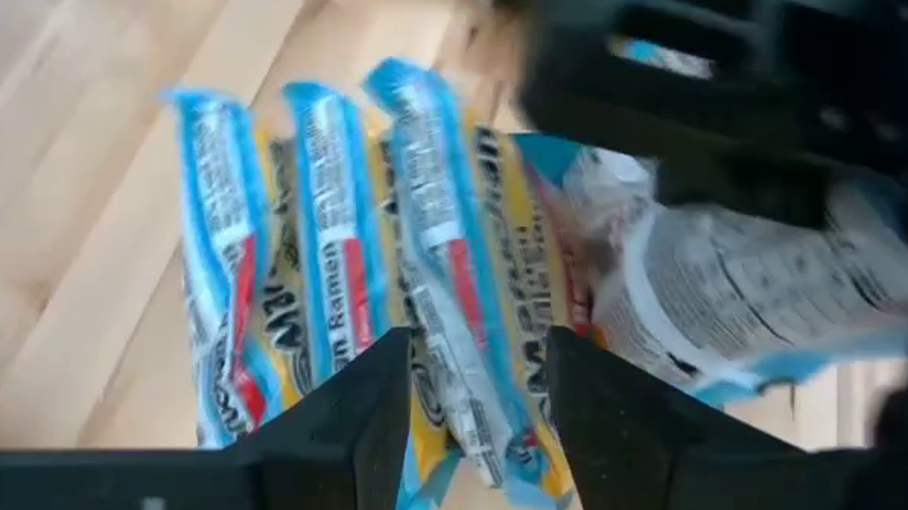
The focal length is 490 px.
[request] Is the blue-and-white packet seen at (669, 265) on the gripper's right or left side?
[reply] Right for the blue-and-white packet seen at (669, 265).
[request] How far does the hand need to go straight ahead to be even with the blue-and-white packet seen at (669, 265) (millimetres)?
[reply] 35 millimetres in the pointing direction.
